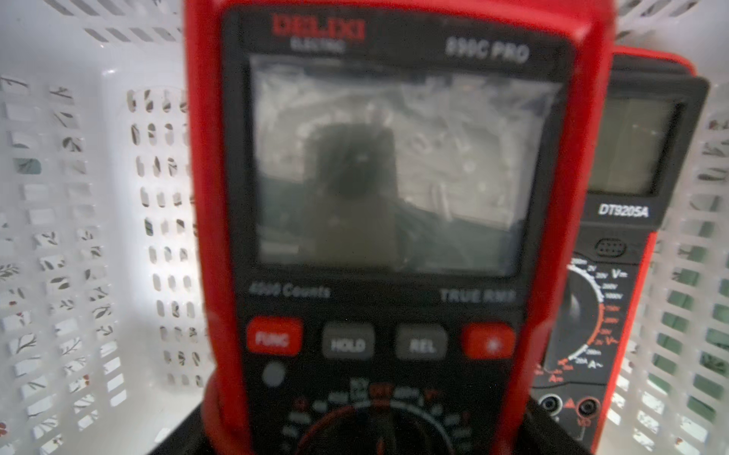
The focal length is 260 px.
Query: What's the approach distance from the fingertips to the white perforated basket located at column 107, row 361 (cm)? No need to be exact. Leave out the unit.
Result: 3
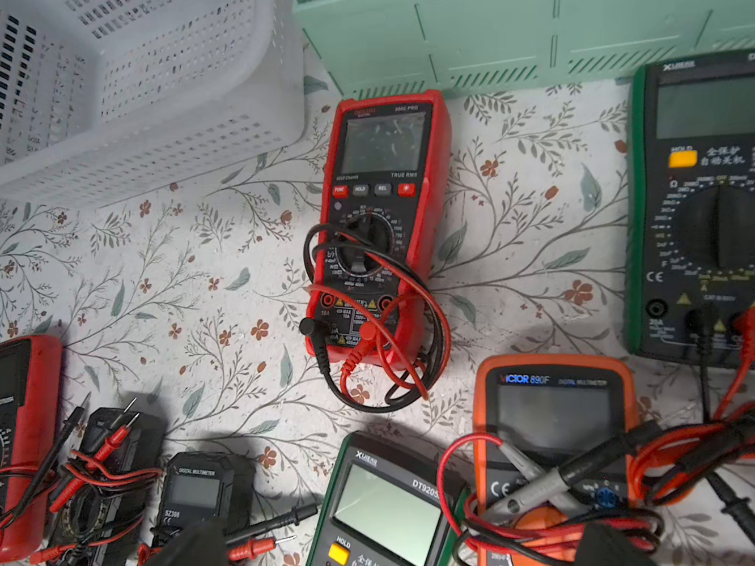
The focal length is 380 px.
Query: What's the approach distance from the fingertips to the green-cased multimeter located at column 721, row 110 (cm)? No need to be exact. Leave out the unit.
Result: 19
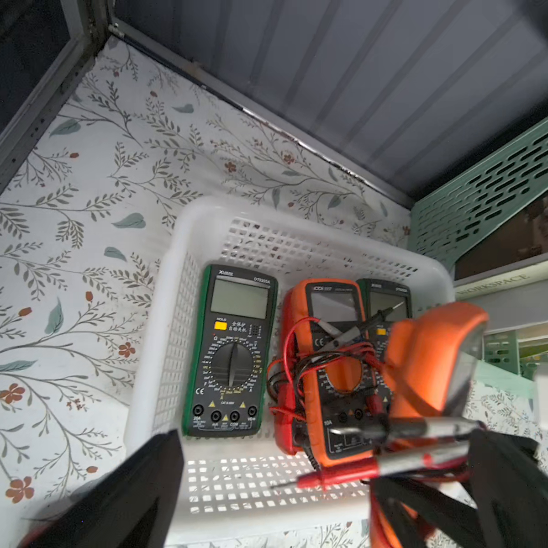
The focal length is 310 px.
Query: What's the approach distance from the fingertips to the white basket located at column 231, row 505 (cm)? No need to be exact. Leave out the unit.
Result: 8
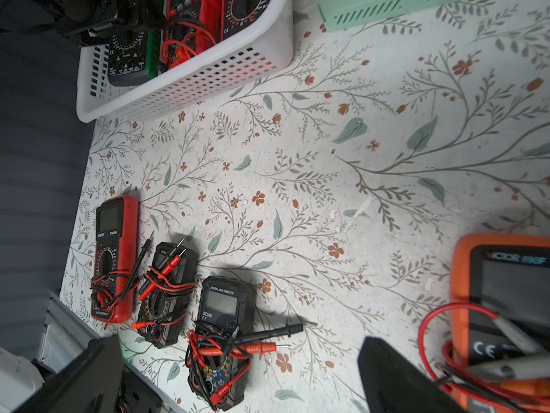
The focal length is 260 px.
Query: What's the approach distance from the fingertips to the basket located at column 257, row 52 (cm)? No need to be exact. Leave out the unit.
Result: 25
